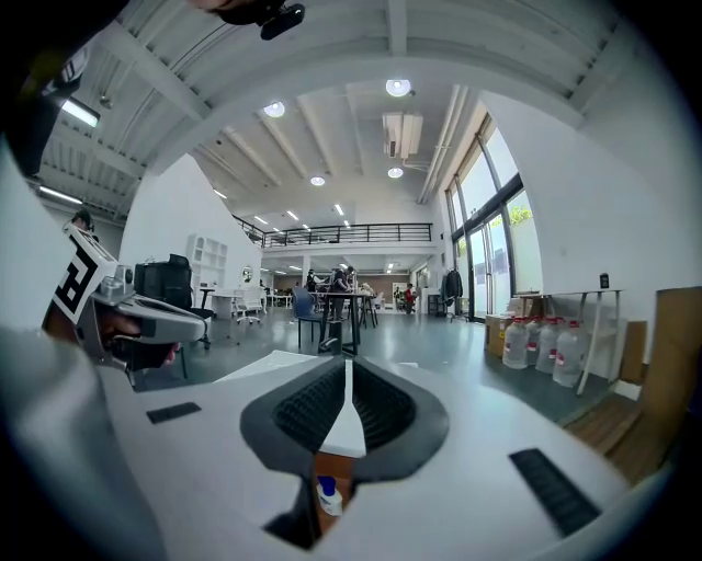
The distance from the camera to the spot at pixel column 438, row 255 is 5.61 m.
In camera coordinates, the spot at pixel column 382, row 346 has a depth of 2.26 m.
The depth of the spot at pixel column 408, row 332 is 3.09 m.
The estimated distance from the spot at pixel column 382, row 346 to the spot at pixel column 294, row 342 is 1.30 m.
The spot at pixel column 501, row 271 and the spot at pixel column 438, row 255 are 3.04 m apart.
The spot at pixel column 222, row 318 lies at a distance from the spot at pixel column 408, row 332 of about 4.31 m.
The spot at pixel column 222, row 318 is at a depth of 3.37 m.
